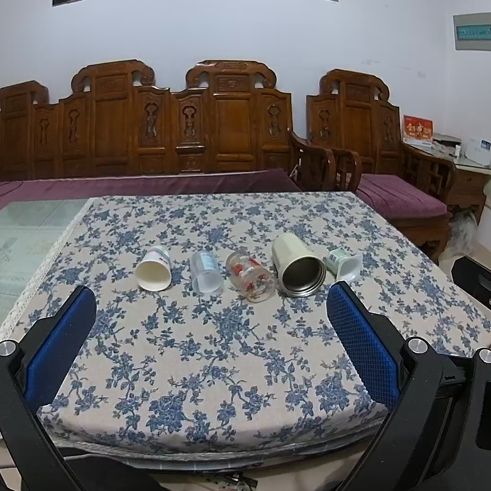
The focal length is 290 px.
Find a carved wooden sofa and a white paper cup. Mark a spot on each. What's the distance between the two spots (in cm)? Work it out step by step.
Carved wooden sofa: at (137, 148), depth: about 160.0 cm
White paper cup: at (154, 274), depth: about 53.4 cm
Gap across the image: about 55.6 cm
Depth gap = 160.0 - 53.4 = 106.6 cm
Distance = sqrt(gap across the image^2 + depth gap^2) = sqrt(55.6^2 + 106.6^2) = 120.2 cm
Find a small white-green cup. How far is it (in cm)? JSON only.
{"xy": [345, 264], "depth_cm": 53.8}
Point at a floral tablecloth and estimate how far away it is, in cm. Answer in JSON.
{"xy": [212, 346], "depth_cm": 41.6}
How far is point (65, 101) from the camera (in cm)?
152.7
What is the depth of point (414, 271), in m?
0.559
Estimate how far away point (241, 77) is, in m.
1.540
